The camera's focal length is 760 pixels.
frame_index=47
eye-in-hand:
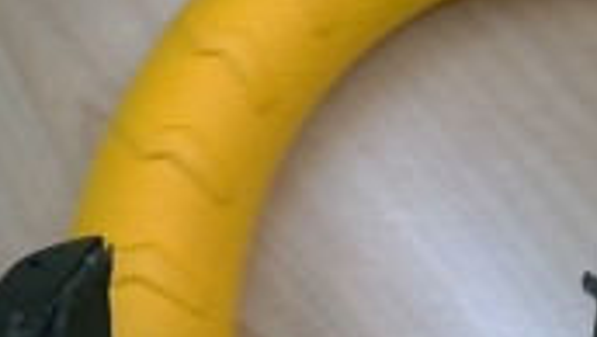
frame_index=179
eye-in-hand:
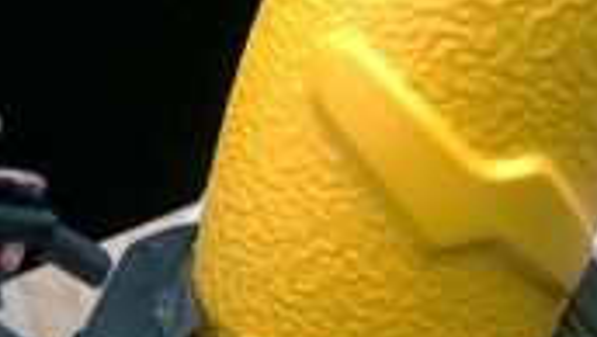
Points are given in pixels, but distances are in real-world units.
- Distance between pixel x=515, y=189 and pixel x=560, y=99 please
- 0.3 in
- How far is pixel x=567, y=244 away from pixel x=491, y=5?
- 0.9 in
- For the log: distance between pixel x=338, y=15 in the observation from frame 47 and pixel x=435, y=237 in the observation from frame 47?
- 2.3 in
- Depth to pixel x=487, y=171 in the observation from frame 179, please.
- 2.6 in
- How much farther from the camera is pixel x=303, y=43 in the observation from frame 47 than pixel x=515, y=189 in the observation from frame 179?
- 4.3 in
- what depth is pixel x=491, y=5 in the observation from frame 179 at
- 2.5 in
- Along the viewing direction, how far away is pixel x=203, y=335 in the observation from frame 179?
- 3.1 in
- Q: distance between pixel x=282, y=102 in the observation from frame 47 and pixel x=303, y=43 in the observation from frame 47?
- 0.6 in
